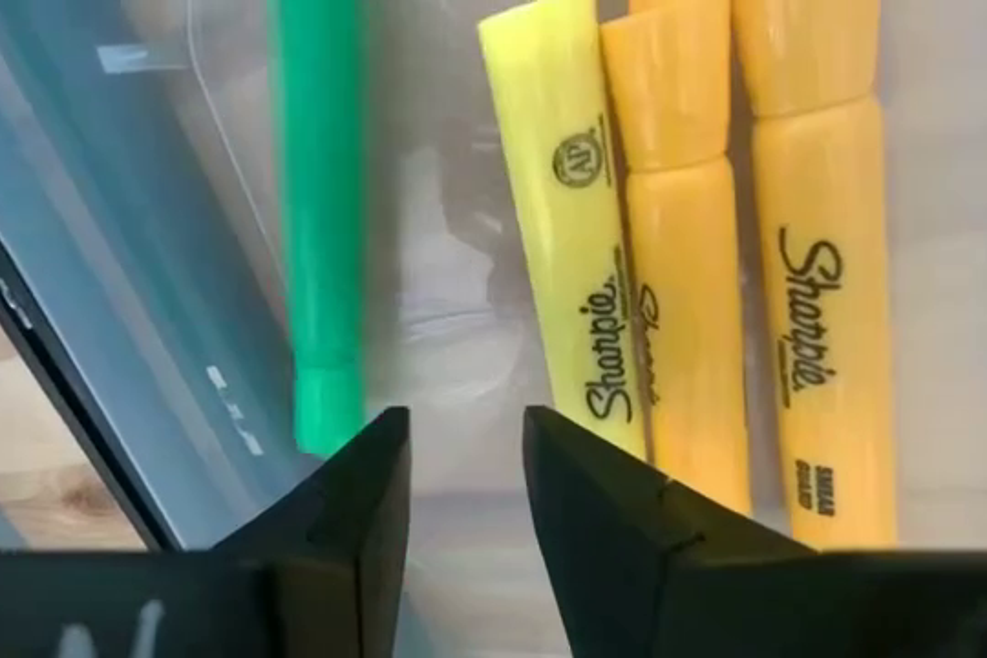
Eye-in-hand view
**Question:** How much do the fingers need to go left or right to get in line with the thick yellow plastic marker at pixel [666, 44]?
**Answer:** 0.026 metres right.

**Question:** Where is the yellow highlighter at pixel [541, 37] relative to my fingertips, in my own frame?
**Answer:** 0.009 metres right, then 0.067 metres up, then 0.004 metres forward.

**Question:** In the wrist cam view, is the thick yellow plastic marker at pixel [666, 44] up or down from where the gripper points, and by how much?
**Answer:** 0.066 metres up.

